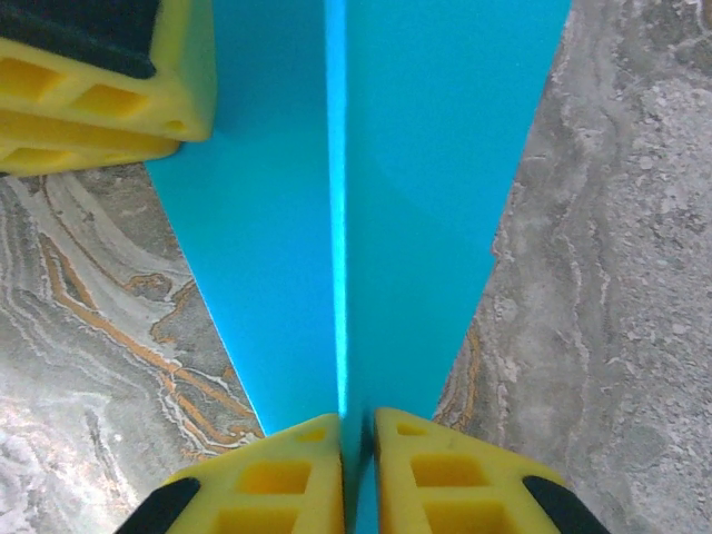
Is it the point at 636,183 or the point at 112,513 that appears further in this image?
the point at 636,183

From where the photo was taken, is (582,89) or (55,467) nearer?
(55,467)

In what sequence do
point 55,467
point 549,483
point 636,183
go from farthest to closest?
point 636,183, point 55,467, point 549,483

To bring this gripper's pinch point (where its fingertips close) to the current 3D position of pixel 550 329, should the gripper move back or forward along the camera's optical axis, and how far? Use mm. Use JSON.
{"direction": "forward", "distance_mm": 18}

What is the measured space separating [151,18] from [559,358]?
0.112m

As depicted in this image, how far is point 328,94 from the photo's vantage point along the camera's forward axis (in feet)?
0.353

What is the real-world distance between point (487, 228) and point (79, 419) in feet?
0.349

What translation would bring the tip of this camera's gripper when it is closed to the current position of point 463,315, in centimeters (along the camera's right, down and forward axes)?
(2.5, -2.4, 1.4)

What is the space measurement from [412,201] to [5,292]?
9.7cm

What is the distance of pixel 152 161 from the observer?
0.340 feet

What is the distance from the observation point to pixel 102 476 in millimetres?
98

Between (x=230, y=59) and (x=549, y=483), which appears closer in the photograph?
(x=549, y=483)

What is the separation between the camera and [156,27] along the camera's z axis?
0.200 feet

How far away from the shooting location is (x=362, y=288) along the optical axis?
9.9 cm

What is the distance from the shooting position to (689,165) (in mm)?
120

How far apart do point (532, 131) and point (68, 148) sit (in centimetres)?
10.9

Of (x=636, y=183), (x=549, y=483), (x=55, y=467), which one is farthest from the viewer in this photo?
(x=636, y=183)

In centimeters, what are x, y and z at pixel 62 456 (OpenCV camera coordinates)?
(-6.7, 4.3, 9.8)

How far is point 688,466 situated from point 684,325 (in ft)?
0.119

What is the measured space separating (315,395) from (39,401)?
63mm

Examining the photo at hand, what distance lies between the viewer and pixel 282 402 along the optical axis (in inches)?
4.04

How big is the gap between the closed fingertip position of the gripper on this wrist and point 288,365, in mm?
23

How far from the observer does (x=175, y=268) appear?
0.104 m

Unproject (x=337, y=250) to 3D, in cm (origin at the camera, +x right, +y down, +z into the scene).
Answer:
(-0.5, -0.4, 10.2)

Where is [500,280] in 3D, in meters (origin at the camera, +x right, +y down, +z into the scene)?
(0.037, 0.003, 0.112)

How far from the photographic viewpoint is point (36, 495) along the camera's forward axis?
0.316 ft

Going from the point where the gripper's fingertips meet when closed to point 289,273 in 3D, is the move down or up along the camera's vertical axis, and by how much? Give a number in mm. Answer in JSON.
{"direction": "up", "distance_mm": 34}
